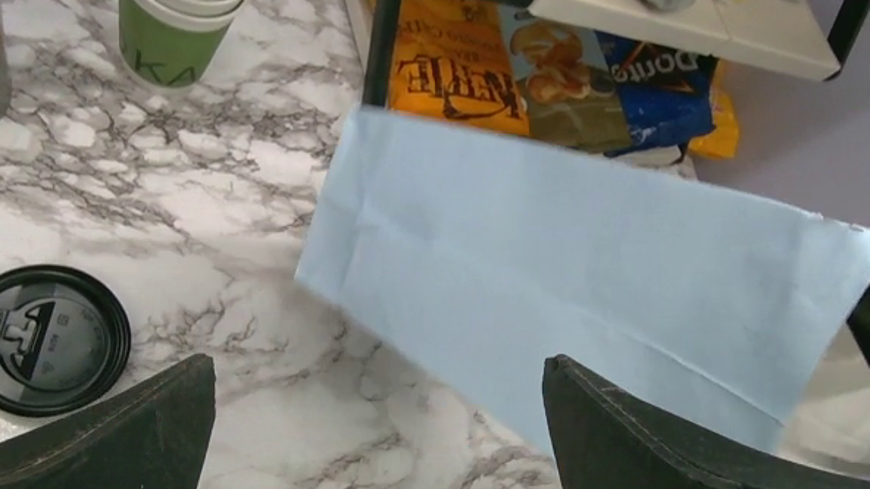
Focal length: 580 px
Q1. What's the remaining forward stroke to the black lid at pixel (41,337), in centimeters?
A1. Roughly 12.3 centimeters ahead of the tips.

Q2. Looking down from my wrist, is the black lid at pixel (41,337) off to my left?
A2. yes

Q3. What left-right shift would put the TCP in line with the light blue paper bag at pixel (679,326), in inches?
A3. 3.8 inches right to line up with the light blue paper bag at pixel (679,326).

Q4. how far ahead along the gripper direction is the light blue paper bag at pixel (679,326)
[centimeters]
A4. Around 3.1 centimeters to go.

